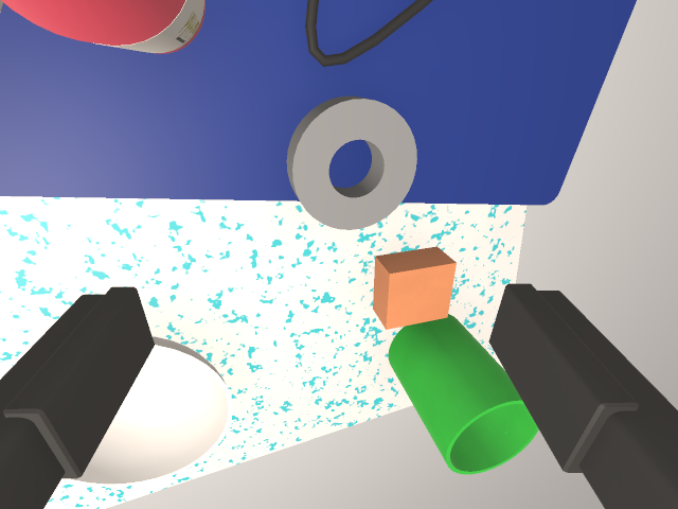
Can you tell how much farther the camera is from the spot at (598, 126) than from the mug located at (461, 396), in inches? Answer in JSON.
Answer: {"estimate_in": 35.0}
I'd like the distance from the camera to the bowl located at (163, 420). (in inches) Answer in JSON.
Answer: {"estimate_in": 10.1}
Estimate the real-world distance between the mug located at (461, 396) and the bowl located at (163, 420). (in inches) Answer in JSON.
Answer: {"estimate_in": 8.2}
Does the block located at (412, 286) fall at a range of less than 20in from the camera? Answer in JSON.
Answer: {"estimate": true}
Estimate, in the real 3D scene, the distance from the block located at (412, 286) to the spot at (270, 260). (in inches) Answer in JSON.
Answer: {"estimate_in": 3.8}
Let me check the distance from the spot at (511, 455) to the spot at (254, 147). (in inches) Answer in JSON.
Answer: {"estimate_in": 10.3}
